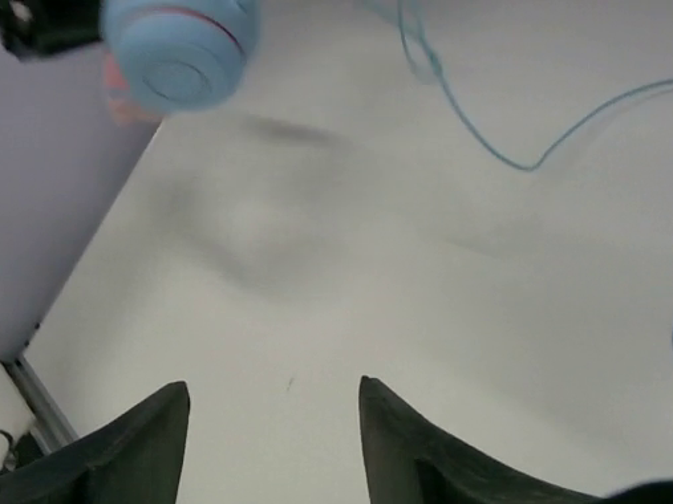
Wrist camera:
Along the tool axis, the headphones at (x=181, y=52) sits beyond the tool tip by 187 mm.
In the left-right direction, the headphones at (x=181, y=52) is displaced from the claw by 49 mm left.
